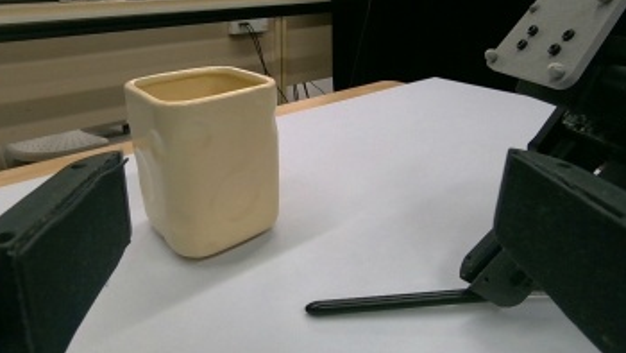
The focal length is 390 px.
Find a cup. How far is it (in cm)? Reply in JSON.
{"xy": [201, 110], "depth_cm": 21.7}
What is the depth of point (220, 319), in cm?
21.0
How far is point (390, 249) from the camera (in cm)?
26.1
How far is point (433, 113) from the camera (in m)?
0.52
